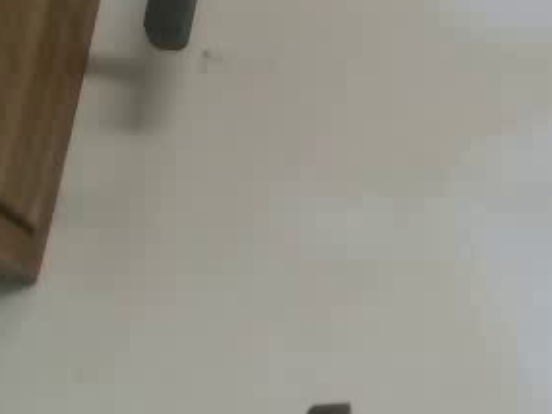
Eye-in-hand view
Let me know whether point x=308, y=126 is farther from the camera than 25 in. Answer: no
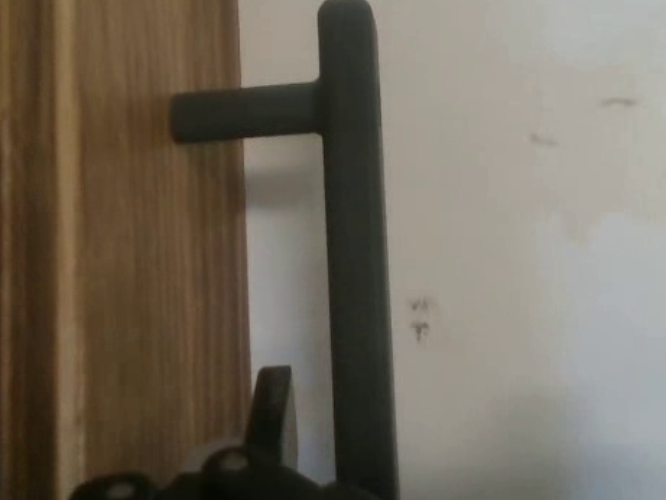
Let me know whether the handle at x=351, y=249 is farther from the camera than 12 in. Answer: no
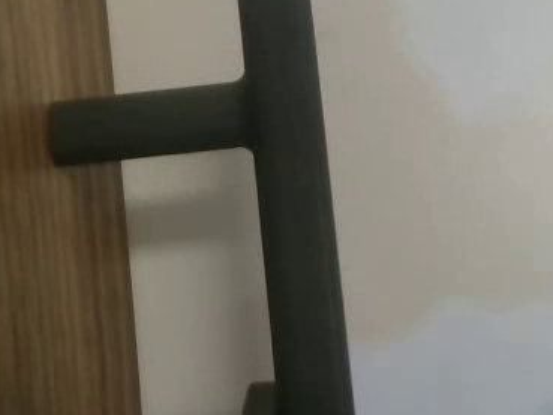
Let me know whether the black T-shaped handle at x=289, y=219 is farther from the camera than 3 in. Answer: yes
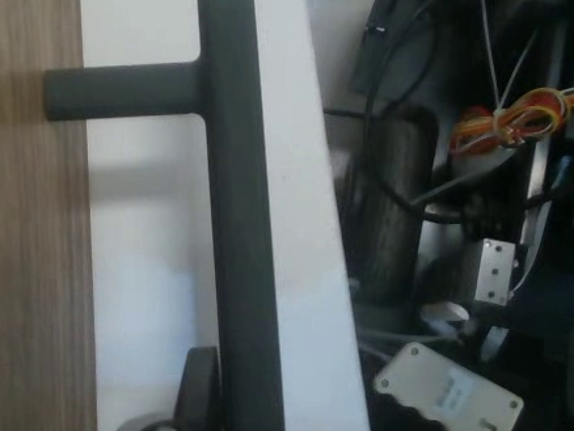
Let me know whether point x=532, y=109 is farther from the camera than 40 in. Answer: no
